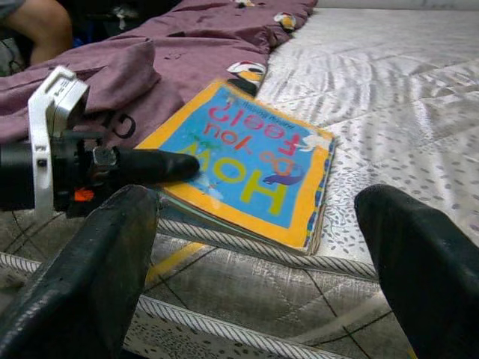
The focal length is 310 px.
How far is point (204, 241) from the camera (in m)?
0.249
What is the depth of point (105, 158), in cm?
20.4
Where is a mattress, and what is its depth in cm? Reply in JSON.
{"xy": [386, 78], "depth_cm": 54.9}
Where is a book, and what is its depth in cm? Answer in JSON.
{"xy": [258, 186], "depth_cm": 28.2}
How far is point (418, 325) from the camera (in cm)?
7.0
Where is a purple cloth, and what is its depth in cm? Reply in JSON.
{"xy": [142, 72], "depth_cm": 31.2}
